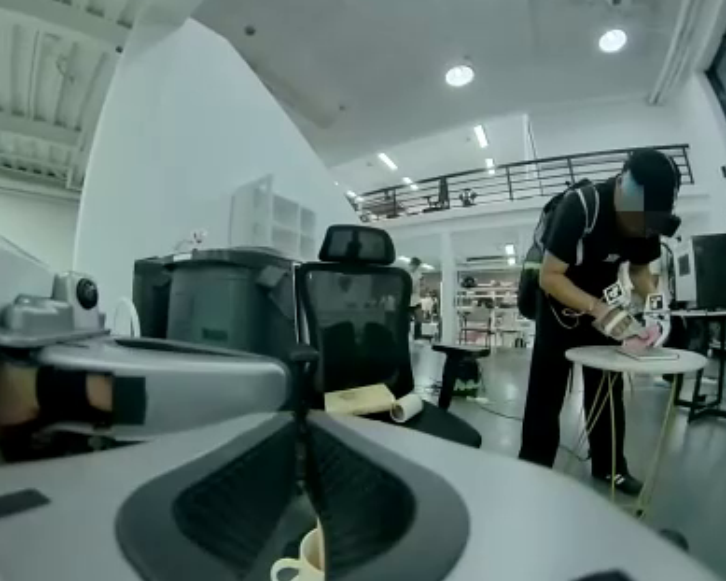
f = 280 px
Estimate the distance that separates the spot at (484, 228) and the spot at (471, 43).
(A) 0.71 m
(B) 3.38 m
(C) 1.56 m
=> (B)
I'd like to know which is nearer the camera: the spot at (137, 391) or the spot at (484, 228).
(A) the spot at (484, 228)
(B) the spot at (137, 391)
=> (B)
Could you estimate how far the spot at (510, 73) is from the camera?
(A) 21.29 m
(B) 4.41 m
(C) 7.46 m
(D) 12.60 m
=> (B)
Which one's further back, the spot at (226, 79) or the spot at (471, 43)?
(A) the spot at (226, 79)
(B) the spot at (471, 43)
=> (B)
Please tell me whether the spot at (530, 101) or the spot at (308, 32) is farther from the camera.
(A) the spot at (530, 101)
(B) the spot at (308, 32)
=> (A)
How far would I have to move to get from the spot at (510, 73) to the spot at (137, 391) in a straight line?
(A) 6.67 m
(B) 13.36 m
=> (A)
